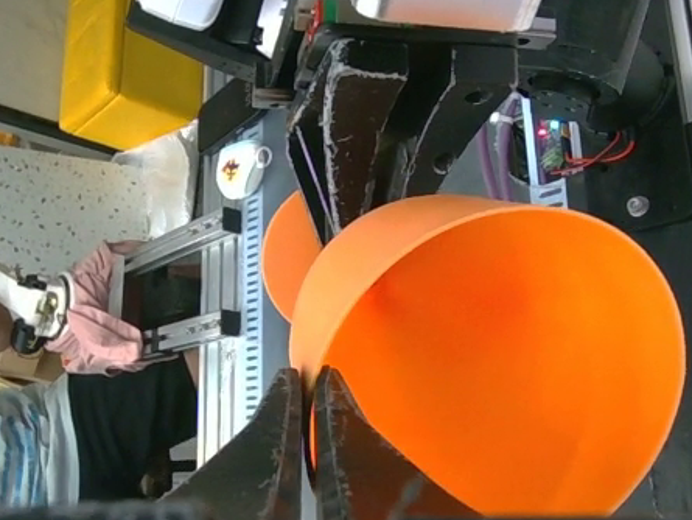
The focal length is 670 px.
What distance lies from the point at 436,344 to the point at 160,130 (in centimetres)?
240.7

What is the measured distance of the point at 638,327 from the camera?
0.529ft

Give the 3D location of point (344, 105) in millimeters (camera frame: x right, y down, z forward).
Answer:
(-1, -47, 208)

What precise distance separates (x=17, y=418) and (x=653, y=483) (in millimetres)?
967

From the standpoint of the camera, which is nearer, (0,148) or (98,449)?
(98,449)

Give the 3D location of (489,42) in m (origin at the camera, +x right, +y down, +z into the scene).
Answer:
(0.042, -0.064, 0.203)

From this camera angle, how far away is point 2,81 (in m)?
2.377

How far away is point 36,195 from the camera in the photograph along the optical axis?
2361 mm

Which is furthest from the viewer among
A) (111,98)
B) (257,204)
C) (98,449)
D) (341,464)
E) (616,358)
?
(111,98)

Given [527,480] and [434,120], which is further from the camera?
[434,120]

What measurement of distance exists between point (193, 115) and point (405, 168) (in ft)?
7.440

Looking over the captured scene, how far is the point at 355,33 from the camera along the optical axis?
19.5 cm

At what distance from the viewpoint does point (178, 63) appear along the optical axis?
238.4 cm

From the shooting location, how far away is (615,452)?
16.4 cm

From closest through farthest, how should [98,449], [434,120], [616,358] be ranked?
[616,358] → [434,120] → [98,449]

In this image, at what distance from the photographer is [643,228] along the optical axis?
45.8cm

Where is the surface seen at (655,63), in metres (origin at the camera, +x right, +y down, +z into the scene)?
(0.201, -0.127, 0.450)

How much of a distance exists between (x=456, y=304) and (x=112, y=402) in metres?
0.989

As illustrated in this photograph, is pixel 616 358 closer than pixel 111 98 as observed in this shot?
Yes

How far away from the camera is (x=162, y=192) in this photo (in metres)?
2.512

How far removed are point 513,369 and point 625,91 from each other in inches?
12.73

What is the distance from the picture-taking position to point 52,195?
2.397 m

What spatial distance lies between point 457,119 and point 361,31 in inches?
1.73
